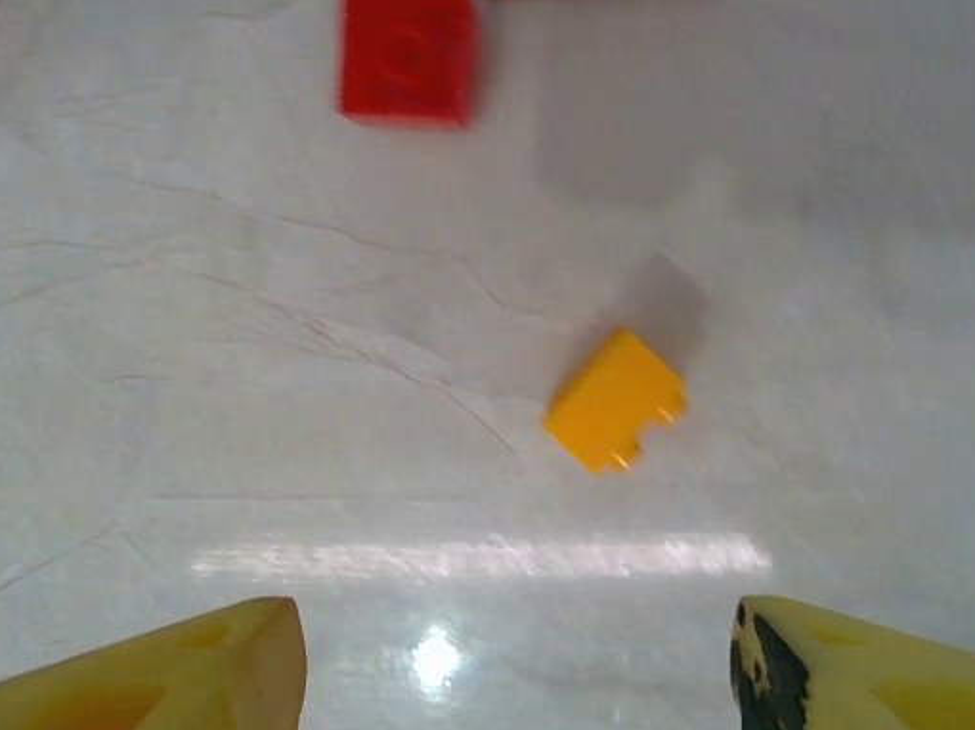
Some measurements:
In image pixel coordinates, with x growing rightward, does the small yellow brick at (614, 398) have a smaller x value than the square red brick at (408, 54)? no
Which way, rightward or leftward in the camera's view, must the square red brick at (408, 54) be slid to knock into the small yellow brick at (614, 398)? rightward
